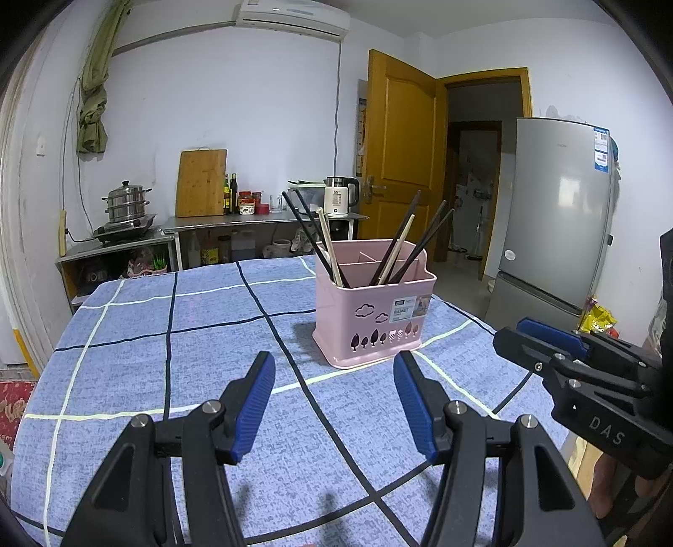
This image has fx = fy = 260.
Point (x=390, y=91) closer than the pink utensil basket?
no

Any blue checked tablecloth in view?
yes

